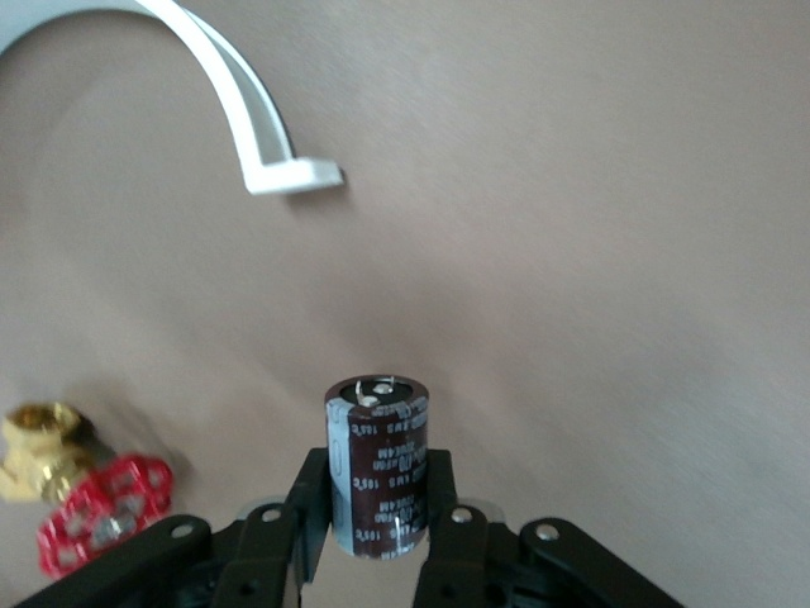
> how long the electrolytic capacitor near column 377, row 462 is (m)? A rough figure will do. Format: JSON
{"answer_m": 0.05}
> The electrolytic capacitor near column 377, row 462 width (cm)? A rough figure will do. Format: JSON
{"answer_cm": 3}
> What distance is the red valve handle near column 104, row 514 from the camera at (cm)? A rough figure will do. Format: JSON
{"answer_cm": 18}
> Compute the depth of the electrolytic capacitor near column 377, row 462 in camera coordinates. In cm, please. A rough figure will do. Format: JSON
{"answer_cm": 13}
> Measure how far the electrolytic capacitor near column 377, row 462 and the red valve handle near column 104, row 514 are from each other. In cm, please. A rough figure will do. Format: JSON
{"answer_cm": 12}
